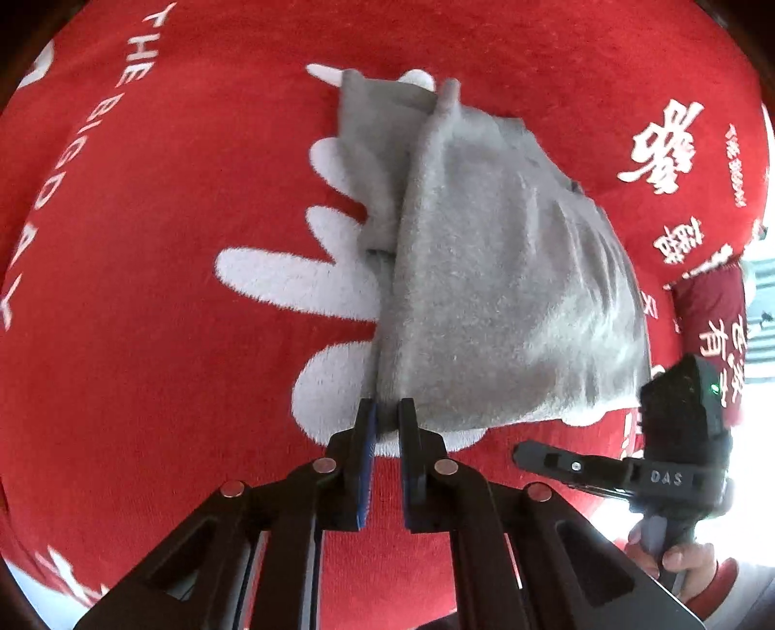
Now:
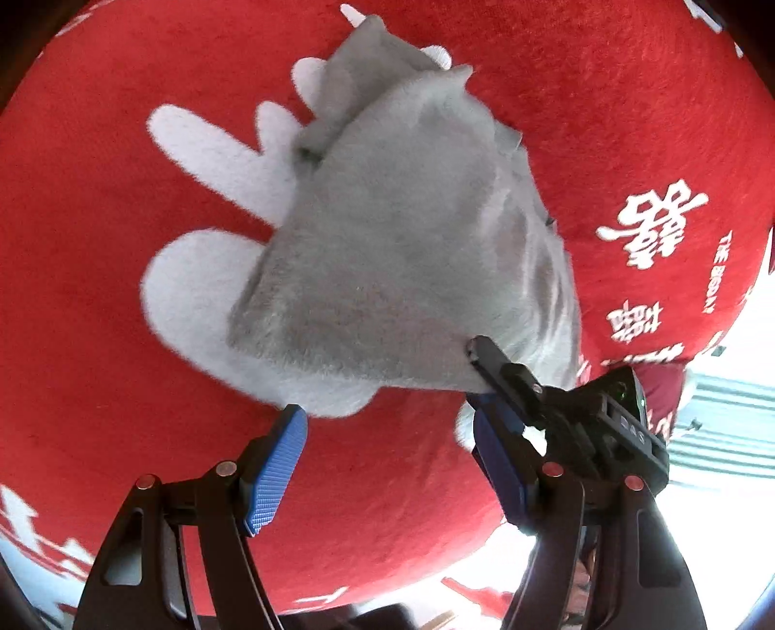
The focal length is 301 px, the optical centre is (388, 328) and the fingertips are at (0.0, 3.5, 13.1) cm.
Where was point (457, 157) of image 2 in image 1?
[487, 190]
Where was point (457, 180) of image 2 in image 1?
[495, 213]
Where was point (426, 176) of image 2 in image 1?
[474, 229]
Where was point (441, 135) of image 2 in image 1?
[467, 176]
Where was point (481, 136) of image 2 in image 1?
[492, 146]
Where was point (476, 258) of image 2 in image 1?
[536, 279]
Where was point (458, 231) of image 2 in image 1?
[514, 264]
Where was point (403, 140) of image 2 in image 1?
[445, 205]
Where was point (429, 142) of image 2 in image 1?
[462, 191]
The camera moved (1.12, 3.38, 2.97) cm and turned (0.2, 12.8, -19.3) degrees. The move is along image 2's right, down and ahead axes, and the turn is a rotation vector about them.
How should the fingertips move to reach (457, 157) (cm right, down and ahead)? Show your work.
Same point in image 1: (487, 190)
Lens distortion: too large to triangulate
Depth by eye ~ 16.1 cm
Right of the camera ~ 4.3 cm
Down from the camera ~ -10.6 cm
Offset = (right, down, depth) - fingertips = (4.3, -10.6, 16.1) - (0.0, 3.5, 13.1) = (4.3, -14.1, 3.0) cm
Between the fingers? no
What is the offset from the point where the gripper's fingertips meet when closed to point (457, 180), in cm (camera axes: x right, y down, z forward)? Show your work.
Same point in image 1: (495, 213)
Lens distortion: too large to triangulate
Depth by eye ~ 16.1 cm
Right of the camera ~ 4.1 cm
Down from the camera ~ -8.9 cm
Offset = (right, down, depth) - fingertips = (4.1, -8.9, 16.1) - (0.0, 3.5, 13.1) = (4.1, -12.4, 3.0) cm
Between the fingers? no
